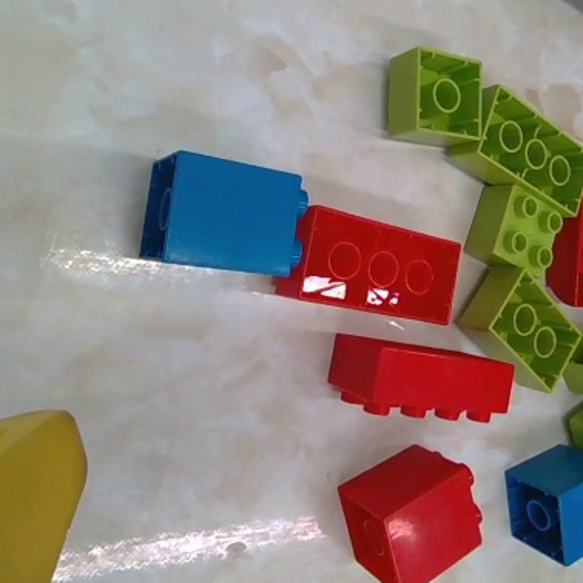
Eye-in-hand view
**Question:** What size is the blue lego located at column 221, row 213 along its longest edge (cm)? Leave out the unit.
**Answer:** 4.7

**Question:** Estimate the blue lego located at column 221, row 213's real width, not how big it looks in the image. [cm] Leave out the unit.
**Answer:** 3.1

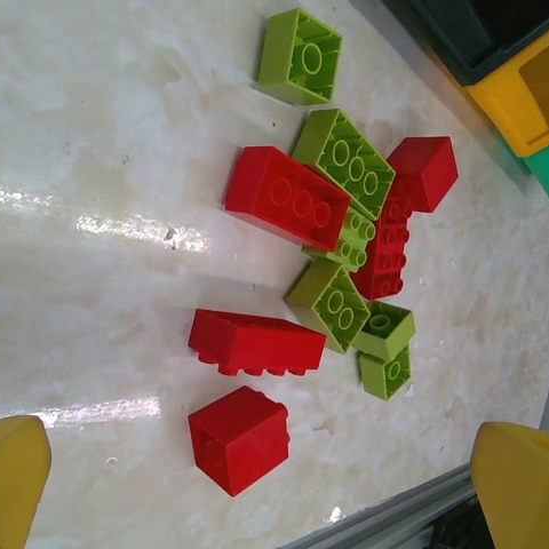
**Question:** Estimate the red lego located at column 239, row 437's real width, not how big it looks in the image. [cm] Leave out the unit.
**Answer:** 5.5

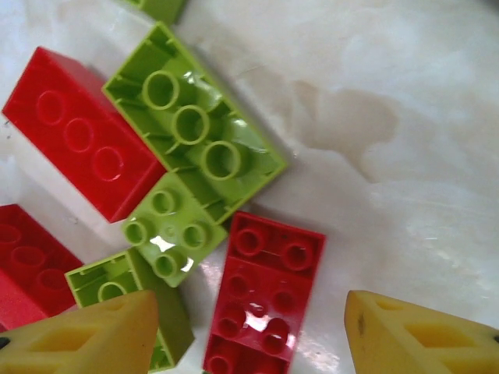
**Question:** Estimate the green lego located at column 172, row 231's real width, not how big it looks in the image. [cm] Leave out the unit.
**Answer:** 3.0

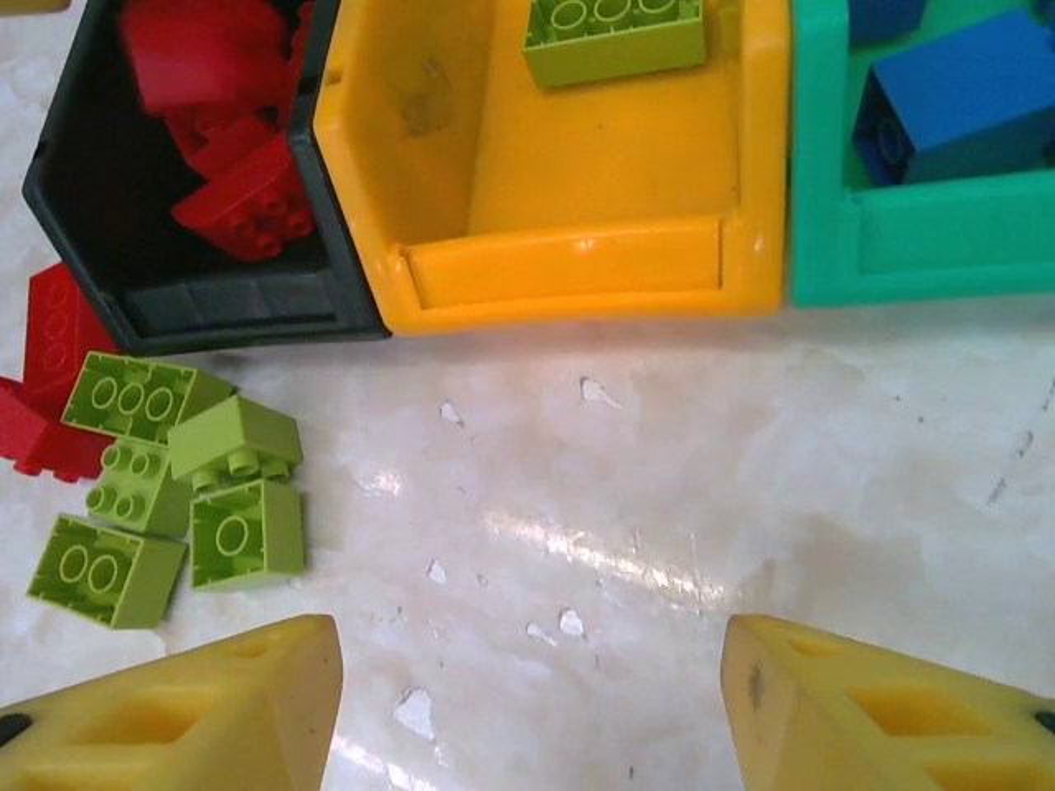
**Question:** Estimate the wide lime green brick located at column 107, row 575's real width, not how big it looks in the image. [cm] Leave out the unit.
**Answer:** 3.1

